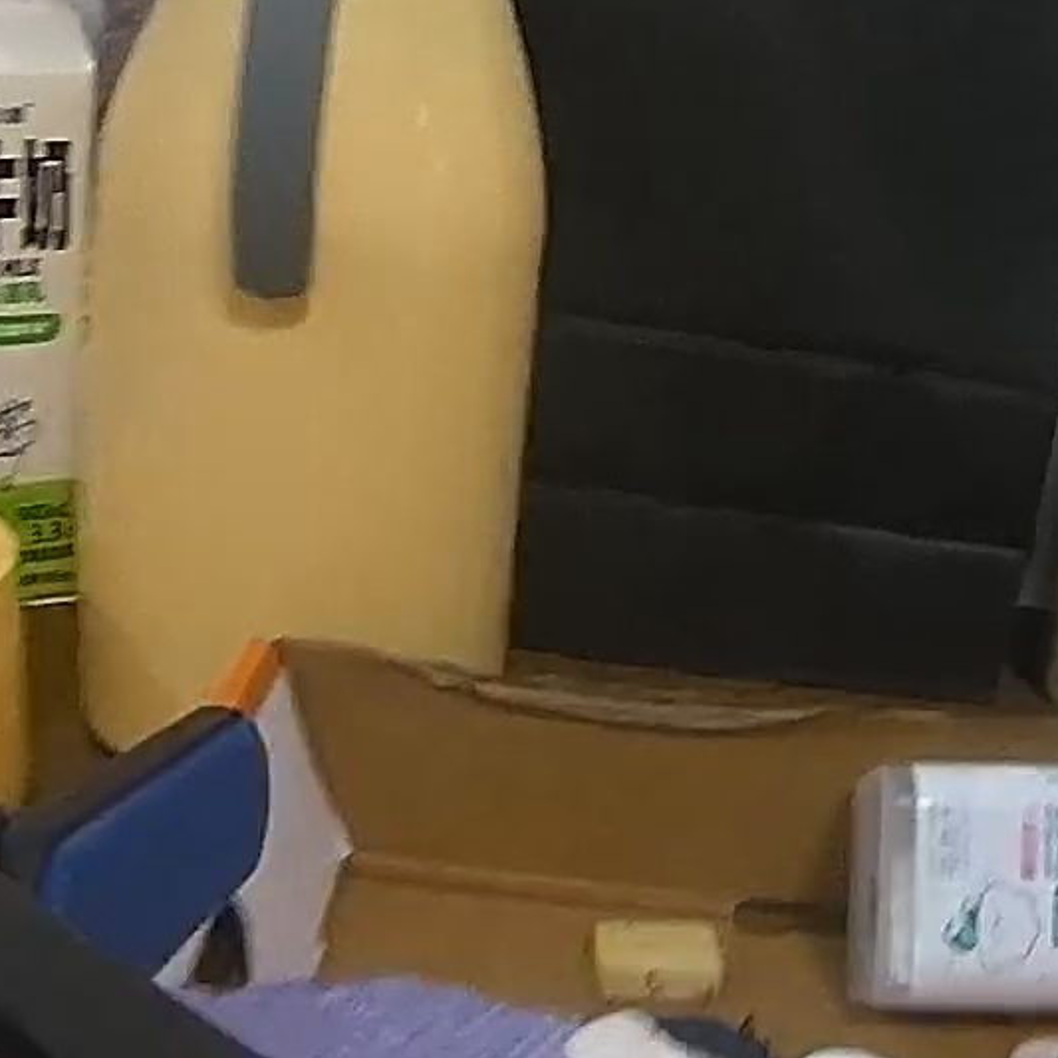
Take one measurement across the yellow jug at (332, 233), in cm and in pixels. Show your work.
Actual span ~ 12.8 cm
Edge pixels: (99, 213), (538, 252)
Span in the image = sqrt((538 - 99)**2 + (252 - 213)**2) = 441 px
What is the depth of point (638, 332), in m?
0.54
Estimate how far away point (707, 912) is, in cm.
39.4
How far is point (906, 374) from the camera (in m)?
0.54
